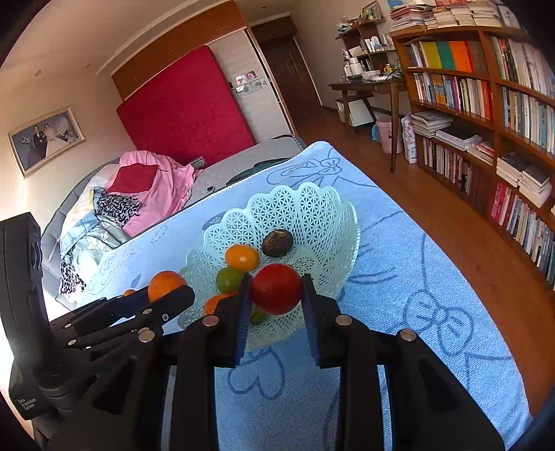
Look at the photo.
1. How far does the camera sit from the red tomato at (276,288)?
Approximately 10.8 cm.
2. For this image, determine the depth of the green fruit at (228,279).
Approximately 23.4 cm.
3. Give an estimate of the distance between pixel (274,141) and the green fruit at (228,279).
Approximately 203.4 cm.
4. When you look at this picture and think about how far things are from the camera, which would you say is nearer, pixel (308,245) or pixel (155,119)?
Pixel (308,245).
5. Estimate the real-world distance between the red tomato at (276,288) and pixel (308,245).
Approximately 15.4 cm.
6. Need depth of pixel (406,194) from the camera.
Approximately 127.5 cm.
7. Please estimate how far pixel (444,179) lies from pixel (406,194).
Approximately 37.9 cm.
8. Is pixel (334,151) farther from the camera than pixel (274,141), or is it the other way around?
Pixel (274,141).
